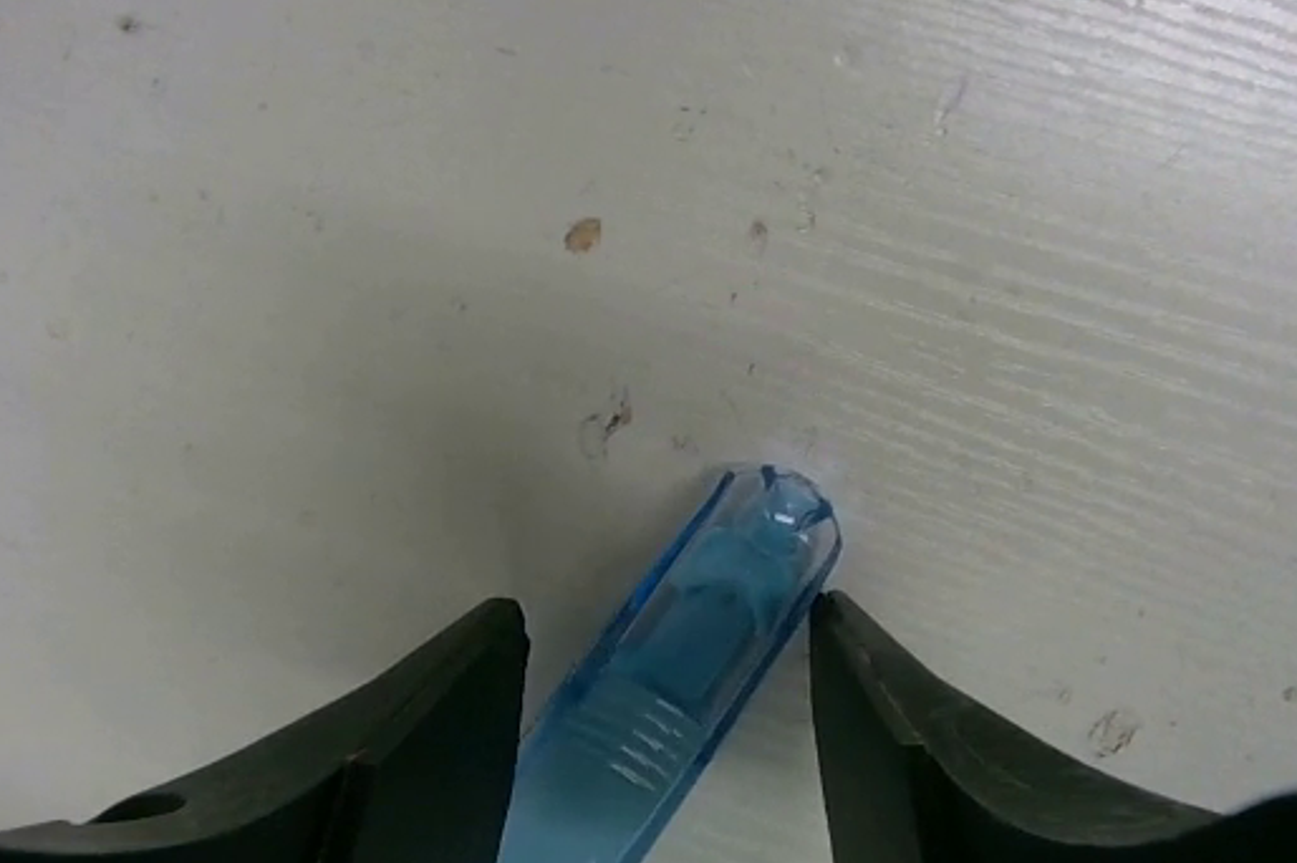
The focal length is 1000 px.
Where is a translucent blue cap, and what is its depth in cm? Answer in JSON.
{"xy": [632, 727], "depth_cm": 14.3}
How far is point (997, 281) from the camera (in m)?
0.136
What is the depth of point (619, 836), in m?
0.148
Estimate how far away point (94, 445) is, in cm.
15.5
